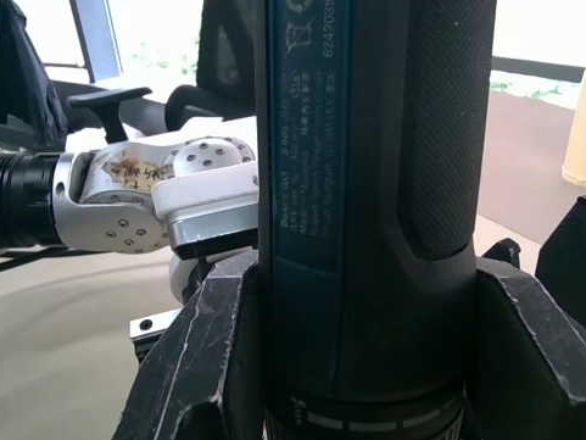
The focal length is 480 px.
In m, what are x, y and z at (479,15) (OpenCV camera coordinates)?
(0.026, -0.029, 0.063)

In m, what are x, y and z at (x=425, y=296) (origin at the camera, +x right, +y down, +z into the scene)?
(0.020, 0.011, 0.069)

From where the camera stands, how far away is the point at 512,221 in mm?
415

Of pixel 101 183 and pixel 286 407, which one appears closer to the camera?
pixel 286 407

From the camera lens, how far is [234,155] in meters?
0.27

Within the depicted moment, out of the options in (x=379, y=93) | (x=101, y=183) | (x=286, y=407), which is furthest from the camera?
(x=101, y=183)

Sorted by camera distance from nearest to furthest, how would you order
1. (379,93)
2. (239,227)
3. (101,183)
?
(379,93)
(239,227)
(101,183)

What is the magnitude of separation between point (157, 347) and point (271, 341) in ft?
0.07

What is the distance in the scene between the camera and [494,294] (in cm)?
7.4

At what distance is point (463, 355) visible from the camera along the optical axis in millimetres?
79

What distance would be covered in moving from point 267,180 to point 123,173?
0.725ft

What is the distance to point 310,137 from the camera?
66mm

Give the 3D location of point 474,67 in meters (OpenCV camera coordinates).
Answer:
(0.026, -0.022, 0.065)

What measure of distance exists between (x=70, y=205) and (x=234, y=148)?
93mm

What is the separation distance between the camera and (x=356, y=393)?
7.4 centimetres

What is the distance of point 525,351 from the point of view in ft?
0.20

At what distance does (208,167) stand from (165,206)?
91 mm

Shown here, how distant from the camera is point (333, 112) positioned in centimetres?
6.3

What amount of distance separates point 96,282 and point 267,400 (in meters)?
0.32

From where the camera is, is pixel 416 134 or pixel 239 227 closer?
pixel 416 134

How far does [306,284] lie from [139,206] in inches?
8.12

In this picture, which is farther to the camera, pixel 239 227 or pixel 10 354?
pixel 10 354

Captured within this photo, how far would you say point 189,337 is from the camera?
0.07 meters
